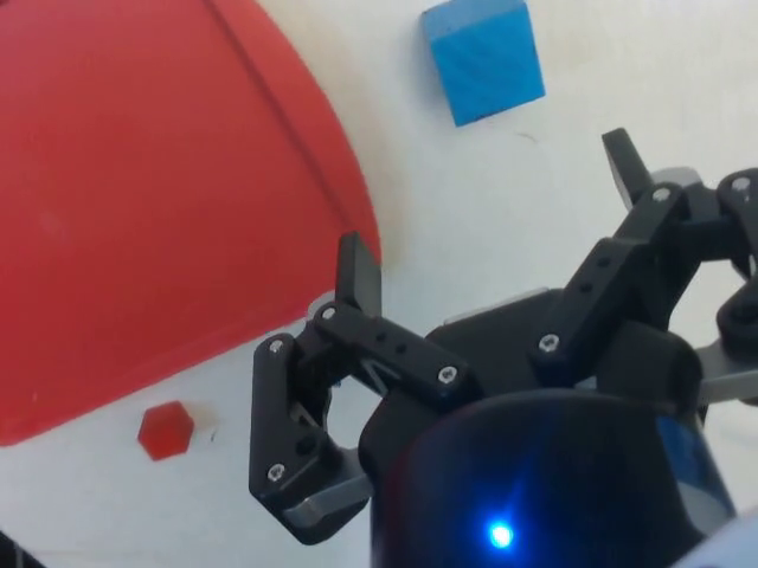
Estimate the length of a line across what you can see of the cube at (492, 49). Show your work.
Physical span ≈ 5.0 cm
Edge pixels: (436, 70), (533, 35)
Span in pixels = √((533 - 436)² + (70 - 35)²) = 103 px
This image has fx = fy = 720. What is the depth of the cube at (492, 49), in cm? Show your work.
Depth = focal length · physical span / span in pixels = 720 · 5.0 / 103 = 35.0 cm
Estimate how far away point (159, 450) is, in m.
0.552
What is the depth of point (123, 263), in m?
0.483
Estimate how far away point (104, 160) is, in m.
0.438
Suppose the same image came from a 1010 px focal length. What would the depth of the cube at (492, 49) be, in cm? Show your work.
Depth = focal length · physical span / span in pixels = 1010 · 5.0 / 103 = 49.0 cm
